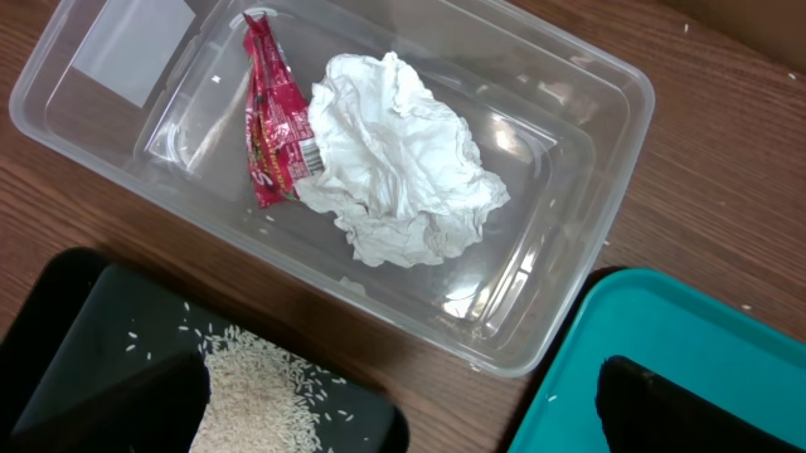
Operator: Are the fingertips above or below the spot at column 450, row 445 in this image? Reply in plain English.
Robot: In the image, the fingertips are above the spot at column 450, row 445.
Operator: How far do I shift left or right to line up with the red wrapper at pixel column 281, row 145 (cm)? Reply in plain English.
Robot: About 8.9 centimeters left.
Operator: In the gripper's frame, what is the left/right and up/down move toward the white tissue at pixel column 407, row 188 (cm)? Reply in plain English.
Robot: Move the gripper 0.2 centimeters right and 2.9 centimeters down.
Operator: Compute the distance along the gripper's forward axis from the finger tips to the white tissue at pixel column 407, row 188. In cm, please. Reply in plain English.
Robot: Looks like 20.0 centimeters.
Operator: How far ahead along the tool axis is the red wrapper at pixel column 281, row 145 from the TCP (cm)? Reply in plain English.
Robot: About 22.2 centimeters, forward only.
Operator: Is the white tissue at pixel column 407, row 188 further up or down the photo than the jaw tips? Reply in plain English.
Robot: In the photo, the white tissue at pixel column 407, row 188 appears further up.
